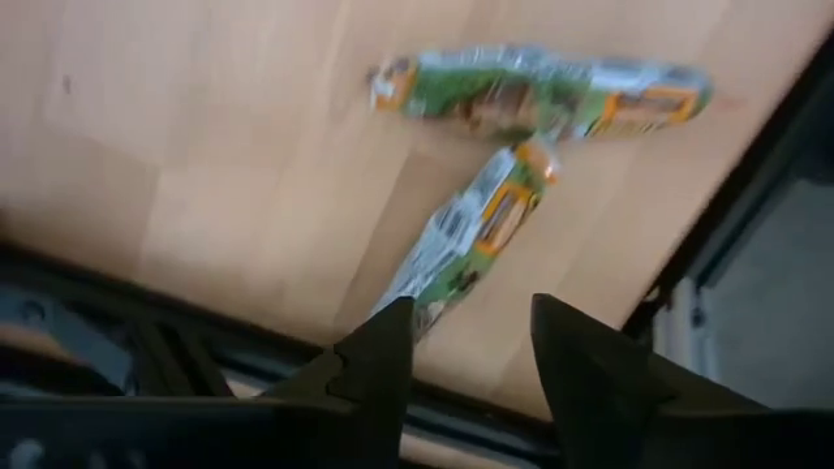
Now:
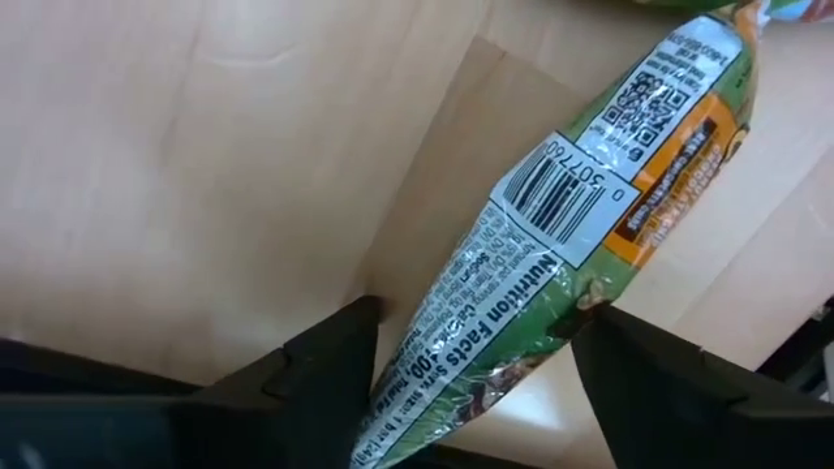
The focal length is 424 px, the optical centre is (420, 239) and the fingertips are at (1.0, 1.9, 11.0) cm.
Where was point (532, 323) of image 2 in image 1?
[441, 282]
